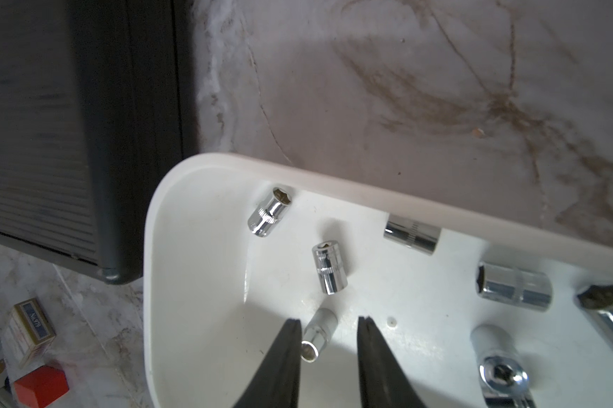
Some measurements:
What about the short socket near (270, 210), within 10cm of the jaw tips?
yes
